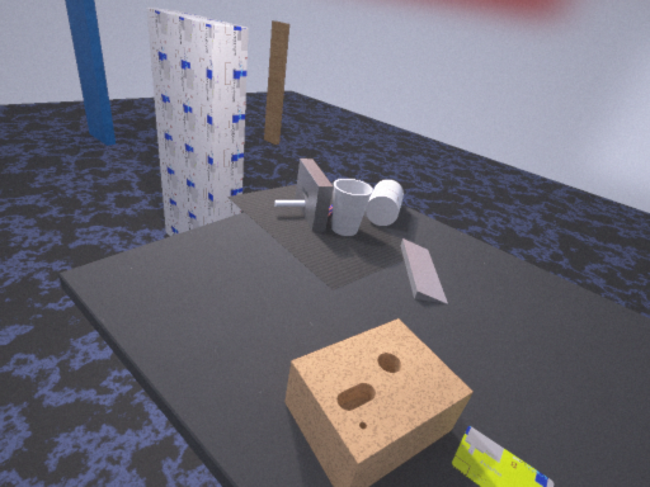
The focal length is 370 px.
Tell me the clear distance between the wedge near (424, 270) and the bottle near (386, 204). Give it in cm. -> 6
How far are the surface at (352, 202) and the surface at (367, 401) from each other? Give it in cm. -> 37
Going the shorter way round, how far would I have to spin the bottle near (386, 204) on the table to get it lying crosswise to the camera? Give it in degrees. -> 74
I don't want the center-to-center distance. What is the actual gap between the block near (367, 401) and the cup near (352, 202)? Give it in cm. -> 27
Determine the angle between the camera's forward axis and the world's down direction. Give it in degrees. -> 58
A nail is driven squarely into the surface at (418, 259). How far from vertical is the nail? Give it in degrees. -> 17
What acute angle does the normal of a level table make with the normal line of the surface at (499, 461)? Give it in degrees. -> 0
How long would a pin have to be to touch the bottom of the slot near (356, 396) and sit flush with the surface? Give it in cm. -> 2
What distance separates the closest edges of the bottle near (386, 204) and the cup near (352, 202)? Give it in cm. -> 3
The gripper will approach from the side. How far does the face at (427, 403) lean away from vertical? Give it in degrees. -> 90
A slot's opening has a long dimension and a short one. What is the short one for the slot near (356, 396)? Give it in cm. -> 2
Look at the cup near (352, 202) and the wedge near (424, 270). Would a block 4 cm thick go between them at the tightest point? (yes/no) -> Yes.
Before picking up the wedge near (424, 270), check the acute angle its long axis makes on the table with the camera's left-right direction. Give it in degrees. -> 88
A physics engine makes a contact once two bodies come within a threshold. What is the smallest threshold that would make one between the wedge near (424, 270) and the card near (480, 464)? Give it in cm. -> 20
